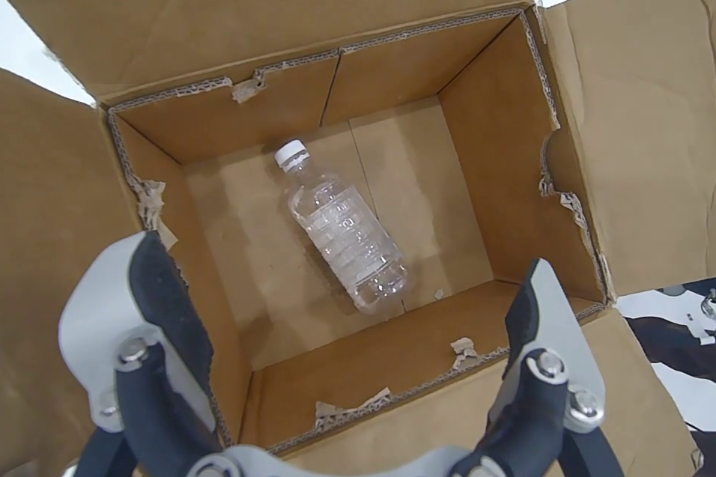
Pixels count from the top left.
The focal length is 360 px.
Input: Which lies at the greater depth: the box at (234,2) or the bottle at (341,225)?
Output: the bottle
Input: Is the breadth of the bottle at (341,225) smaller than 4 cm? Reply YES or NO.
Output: NO
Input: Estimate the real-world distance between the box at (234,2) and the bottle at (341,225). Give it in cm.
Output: 19.8 cm
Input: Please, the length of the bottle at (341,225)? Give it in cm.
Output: 17.8 cm
